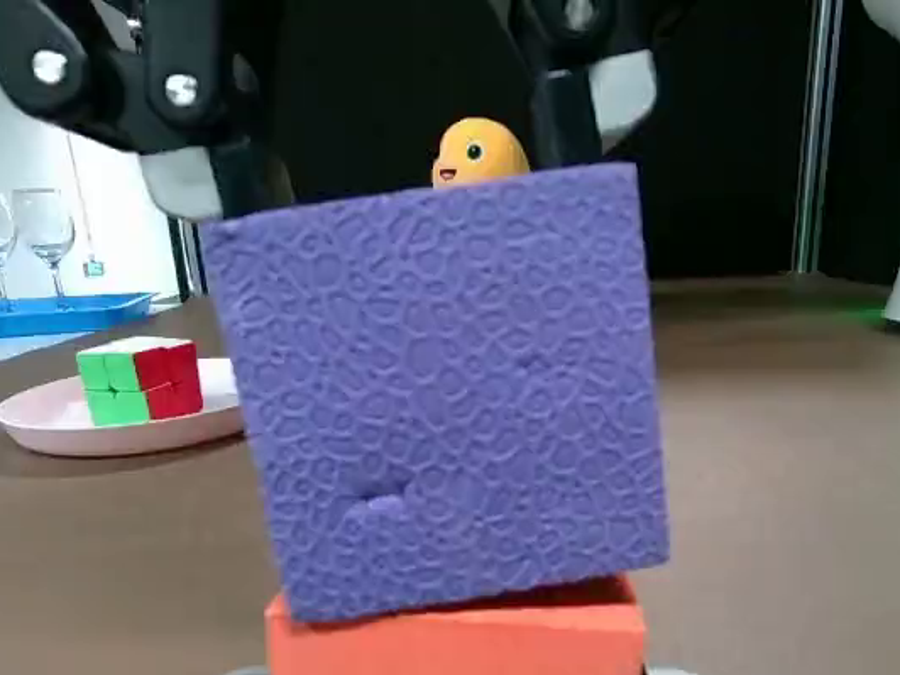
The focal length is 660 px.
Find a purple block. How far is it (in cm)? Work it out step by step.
Location: (442, 347)
Edge pixels: (416, 189), (478, 596)
Apparent size = sqrt((478 - 416)**2 + (596 - 189)**2) = 412 px
True size ~ 5.6 cm
Distance = focal length * true size / apparent size = 660 * 5.6 / 412 = 9.0 cm
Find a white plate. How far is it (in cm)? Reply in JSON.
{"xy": [31, 423], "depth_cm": 40.7}
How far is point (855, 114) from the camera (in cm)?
113.7
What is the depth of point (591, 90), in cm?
13.1
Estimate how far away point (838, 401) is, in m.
0.440
